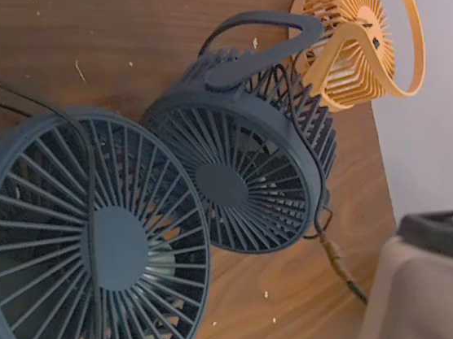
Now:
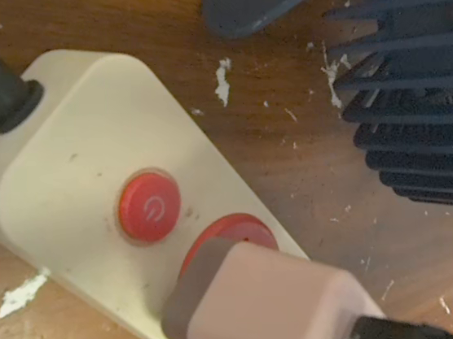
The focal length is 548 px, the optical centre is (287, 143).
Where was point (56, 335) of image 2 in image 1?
out of view
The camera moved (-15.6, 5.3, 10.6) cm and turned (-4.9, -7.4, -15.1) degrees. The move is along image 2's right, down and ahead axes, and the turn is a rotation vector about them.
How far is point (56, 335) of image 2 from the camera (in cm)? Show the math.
Match in image 1: out of view, so can't triangulate
Depth by eye ≈ 15.6 cm
